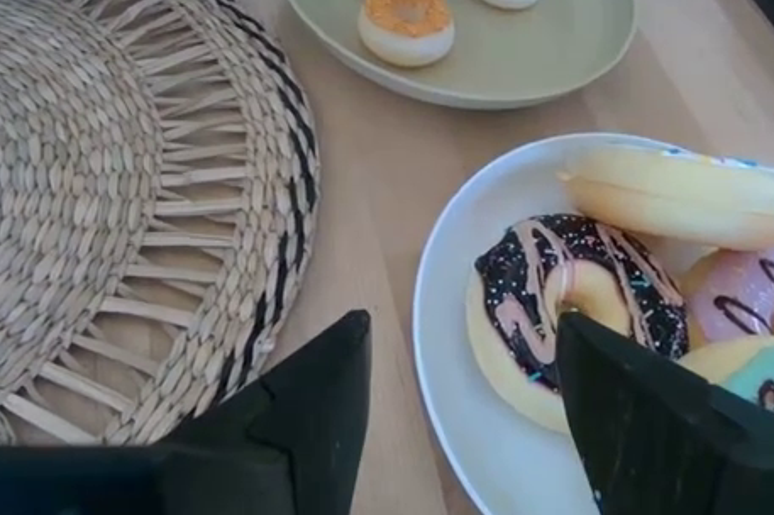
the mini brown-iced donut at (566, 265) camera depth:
202 mm.
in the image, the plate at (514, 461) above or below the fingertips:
Below.
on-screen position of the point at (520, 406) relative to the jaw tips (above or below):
Below.
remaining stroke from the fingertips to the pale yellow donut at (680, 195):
84 mm.
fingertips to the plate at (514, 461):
99 mm.
